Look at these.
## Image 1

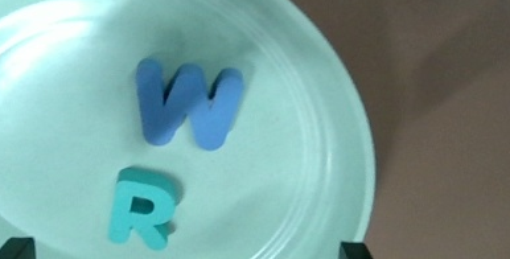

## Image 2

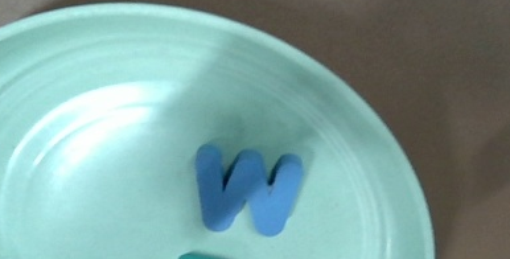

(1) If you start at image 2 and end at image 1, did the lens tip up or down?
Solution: Down.
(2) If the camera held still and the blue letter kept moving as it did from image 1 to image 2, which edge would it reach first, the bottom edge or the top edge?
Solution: The bottom edge.
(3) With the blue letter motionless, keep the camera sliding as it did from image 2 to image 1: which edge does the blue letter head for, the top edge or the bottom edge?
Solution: The top edge.
